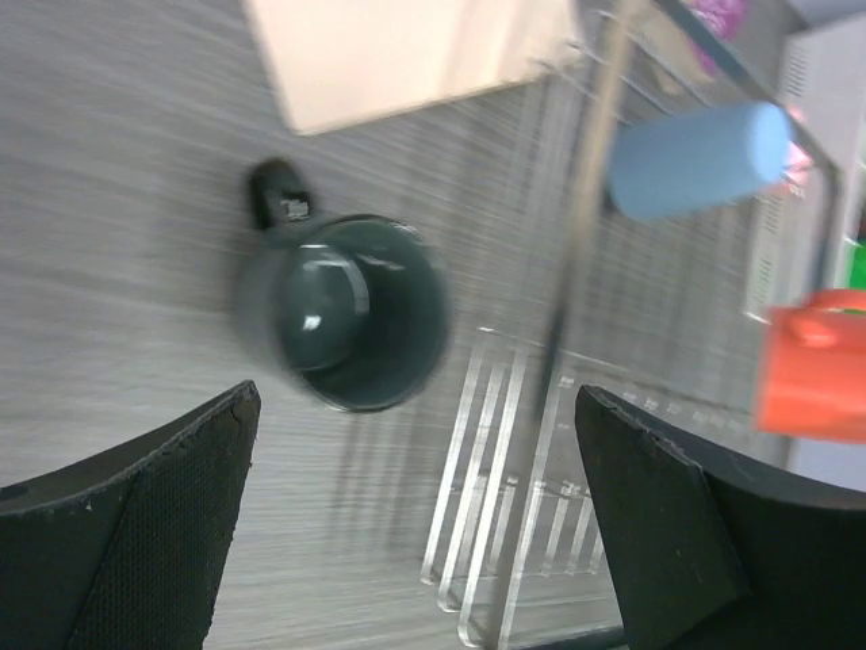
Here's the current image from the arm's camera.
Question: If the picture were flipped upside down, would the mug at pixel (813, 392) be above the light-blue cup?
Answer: yes

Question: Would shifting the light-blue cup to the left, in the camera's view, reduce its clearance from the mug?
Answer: no

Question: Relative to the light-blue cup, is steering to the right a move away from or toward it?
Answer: toward

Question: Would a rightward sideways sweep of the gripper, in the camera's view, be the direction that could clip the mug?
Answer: yes

